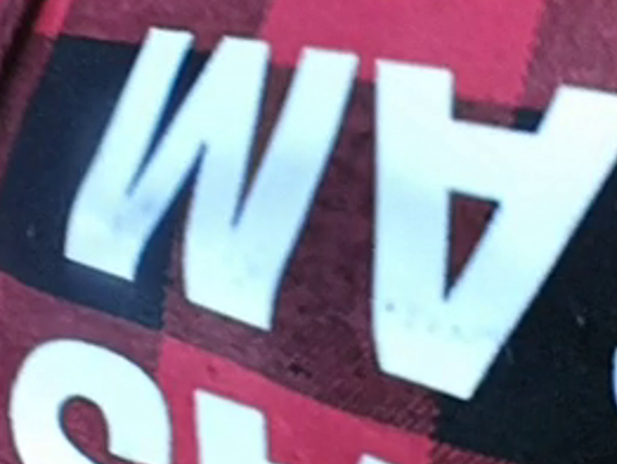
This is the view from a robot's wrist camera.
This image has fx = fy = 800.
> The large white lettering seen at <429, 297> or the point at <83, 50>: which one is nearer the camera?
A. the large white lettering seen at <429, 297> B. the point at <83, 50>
A
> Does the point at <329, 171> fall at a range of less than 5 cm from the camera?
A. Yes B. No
B
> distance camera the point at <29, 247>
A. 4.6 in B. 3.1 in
A
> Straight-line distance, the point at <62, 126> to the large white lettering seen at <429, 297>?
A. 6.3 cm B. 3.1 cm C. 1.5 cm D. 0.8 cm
A
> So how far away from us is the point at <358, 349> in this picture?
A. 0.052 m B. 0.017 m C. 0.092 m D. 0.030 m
C
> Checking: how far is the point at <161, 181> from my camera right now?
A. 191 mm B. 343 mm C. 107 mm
C
